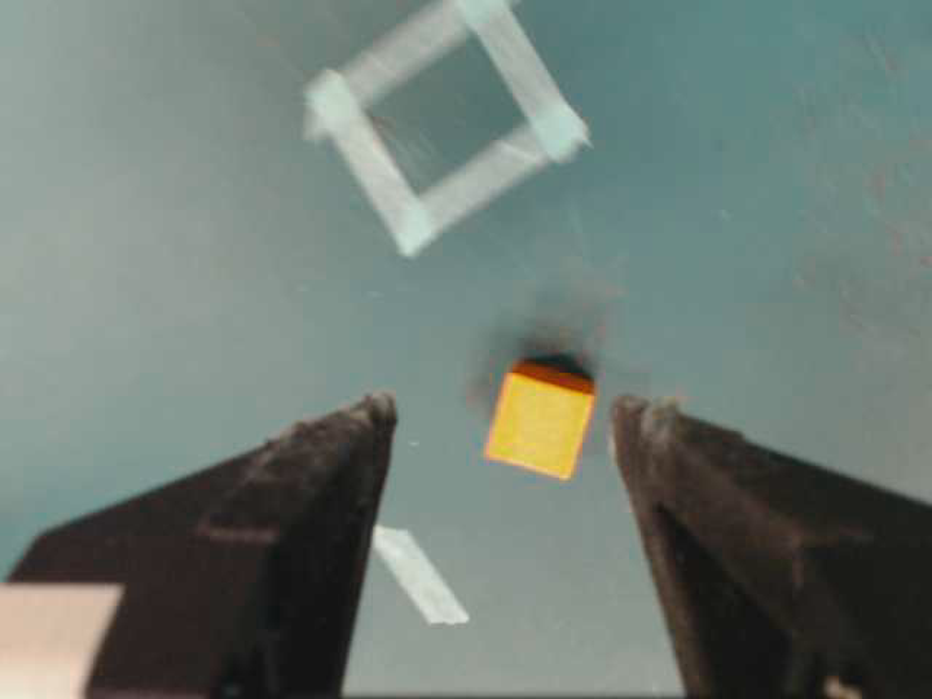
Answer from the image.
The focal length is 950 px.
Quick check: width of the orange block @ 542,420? 27 millimeters.
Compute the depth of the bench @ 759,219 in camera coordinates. 280 millimeters.
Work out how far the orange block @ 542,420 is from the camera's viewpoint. 279 millimeters.
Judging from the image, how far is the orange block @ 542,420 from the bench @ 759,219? 88 millimeters.
